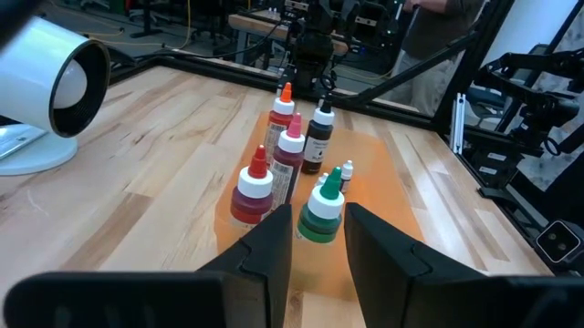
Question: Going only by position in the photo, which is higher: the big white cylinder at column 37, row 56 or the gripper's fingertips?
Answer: the big white cylinder at column 37, row 56

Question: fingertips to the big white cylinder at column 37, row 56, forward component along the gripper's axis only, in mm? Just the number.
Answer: 181

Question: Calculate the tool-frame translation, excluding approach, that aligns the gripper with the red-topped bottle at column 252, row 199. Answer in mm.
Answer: 43 to the left / 46 down

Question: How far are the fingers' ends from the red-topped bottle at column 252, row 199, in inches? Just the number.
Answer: 5

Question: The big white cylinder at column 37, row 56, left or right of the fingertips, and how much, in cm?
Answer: 24 to the left

